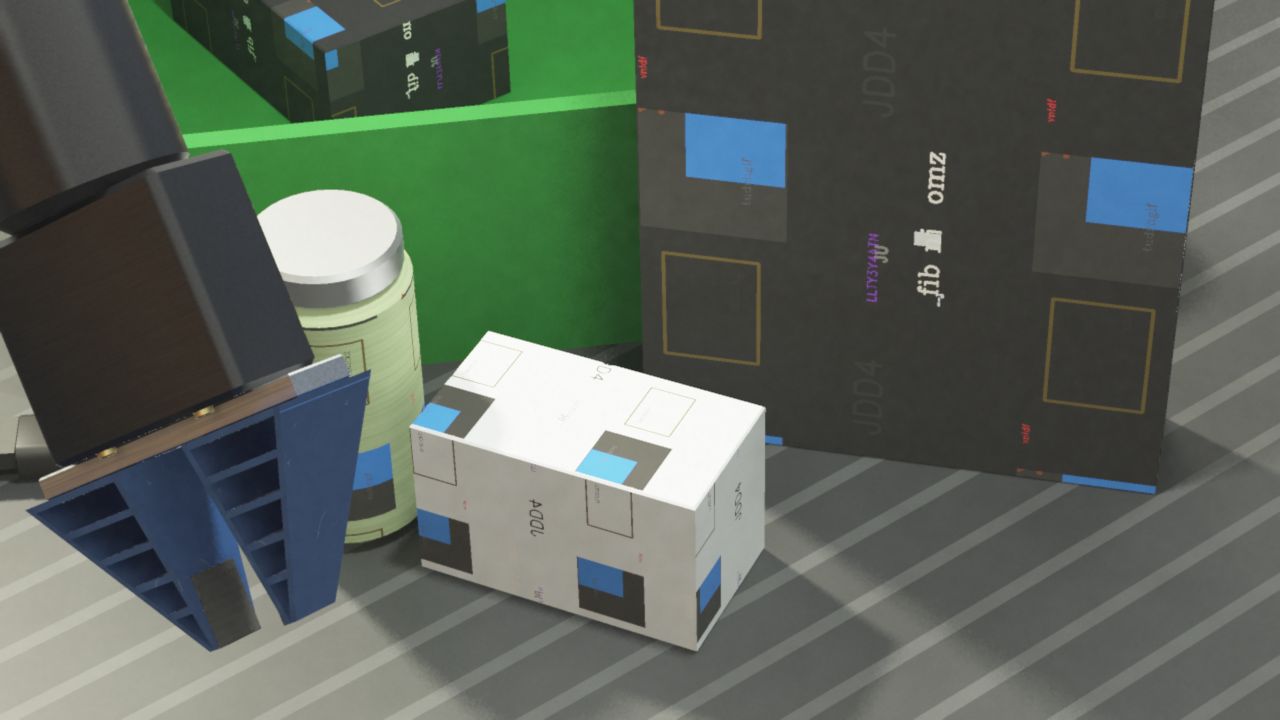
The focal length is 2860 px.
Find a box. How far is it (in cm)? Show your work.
Pixel: (590, 488)
Endpoints: (410, 440), (763, 538)
Span in pixels = √((763 − 410)² + (538 − 440)²) = 366 px
Real span ≈ 14.2 cm
Distance from the camera = focal length × real span ÷ span in pixels = 2860 × 14.2 ÷ 366 = 111.0 cm
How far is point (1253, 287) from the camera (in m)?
1.239
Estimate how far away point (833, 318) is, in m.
1.116
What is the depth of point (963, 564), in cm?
110.4
